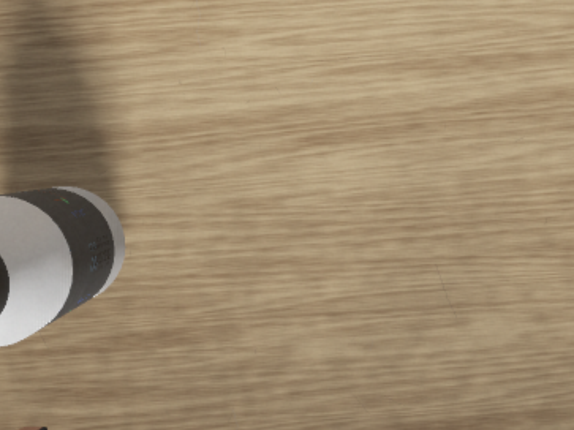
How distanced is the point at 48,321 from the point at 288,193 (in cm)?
10.3

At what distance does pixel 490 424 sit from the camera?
1.024 feet

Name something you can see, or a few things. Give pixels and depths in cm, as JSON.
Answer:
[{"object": "bottle", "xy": [16, 264], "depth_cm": 23.3}]

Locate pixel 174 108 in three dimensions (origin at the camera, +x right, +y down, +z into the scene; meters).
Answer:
(-0.043, -0.041, 0.311)

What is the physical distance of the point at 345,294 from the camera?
0.312 m

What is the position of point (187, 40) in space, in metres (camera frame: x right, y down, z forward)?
(-0.038, -0.067, 0.308)

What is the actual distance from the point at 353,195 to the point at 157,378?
107 millimetres

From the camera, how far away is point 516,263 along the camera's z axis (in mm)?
306

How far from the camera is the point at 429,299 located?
31.0cm

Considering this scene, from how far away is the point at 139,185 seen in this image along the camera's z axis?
0.314 m

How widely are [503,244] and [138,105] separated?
0.498 feet

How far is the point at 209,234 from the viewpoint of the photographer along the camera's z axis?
1.030 ft

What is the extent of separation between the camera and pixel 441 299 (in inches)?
12.18

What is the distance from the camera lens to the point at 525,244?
305 mm
